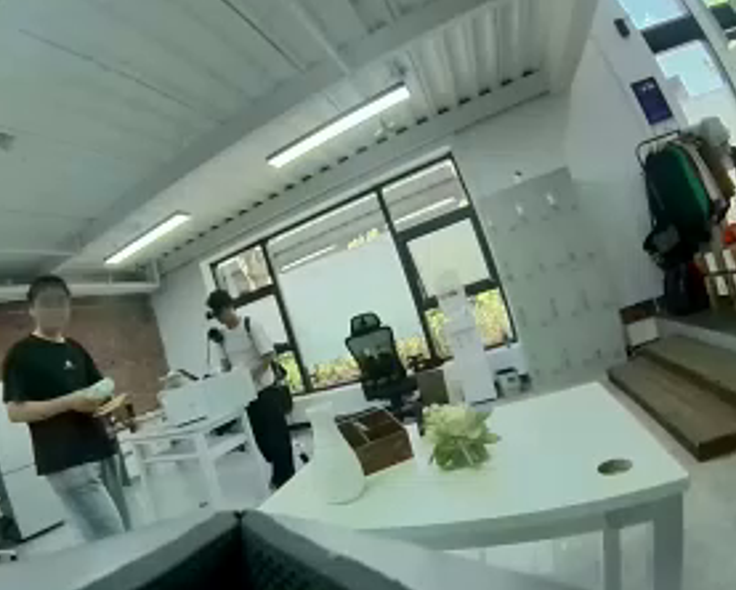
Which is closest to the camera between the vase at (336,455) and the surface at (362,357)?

The vase at (336,455) is closer to the camera.

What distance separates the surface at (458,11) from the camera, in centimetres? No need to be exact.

Depth: 232cm.

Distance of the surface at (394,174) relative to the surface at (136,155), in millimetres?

Close to 2877mm.

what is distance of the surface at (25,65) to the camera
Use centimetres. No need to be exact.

139cm.

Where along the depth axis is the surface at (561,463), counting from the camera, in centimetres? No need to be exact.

Close to 68cm.

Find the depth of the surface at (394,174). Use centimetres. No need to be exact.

It's about 467cm away.

